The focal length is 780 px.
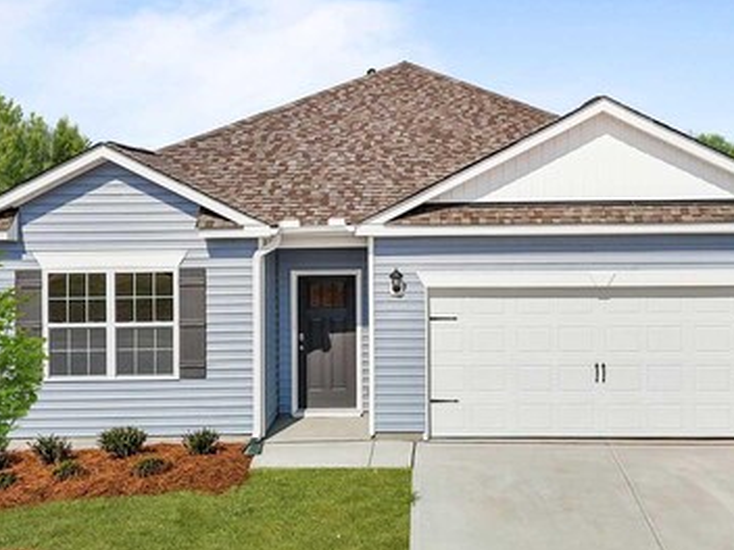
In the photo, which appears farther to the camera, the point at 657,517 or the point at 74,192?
the point at 74,192

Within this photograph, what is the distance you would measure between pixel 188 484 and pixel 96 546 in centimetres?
179

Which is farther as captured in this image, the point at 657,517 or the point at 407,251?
the point at 407,251

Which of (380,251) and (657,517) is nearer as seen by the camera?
(657,517)

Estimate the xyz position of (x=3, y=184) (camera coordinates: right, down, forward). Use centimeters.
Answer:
(-2479, -625, 5377)

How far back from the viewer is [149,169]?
37.6ft

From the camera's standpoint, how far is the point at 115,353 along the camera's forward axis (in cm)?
1185

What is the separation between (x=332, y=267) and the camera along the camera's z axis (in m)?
13.0

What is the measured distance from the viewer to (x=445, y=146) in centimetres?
1582

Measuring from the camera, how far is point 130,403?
11916 millimetres

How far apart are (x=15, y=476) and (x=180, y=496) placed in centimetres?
246

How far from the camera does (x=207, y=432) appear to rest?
1141cm

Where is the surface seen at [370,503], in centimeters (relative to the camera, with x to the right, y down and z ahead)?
(5, 270, 937)

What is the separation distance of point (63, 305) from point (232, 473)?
12.5ft

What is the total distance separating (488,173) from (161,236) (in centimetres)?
506

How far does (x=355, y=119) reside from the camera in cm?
1678

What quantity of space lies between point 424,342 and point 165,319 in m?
3.90

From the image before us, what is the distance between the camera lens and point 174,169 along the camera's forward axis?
1288 cm

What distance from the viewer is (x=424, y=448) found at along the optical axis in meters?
11.4

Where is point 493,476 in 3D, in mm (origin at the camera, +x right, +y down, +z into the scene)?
(1658, 2623, 10249)

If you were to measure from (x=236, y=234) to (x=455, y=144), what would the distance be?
6.16 metres
